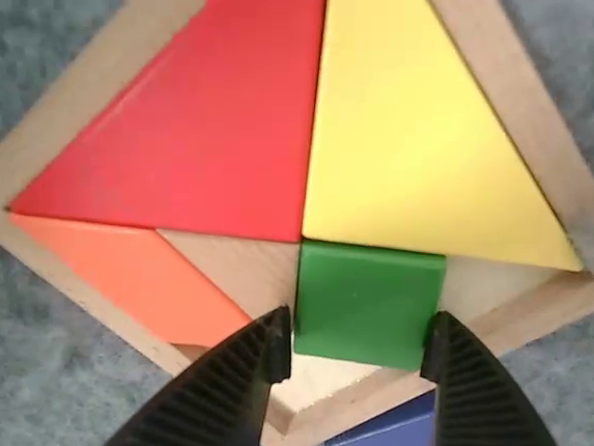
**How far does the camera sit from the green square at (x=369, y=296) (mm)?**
about 118 millimeters

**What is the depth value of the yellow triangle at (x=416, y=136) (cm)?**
about 10 centimeters

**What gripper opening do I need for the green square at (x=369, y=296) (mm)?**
about 35 millimeters

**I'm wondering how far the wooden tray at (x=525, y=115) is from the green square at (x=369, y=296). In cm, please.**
about 5 centimeters

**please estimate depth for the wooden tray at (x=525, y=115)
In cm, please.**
about 10 centimeters

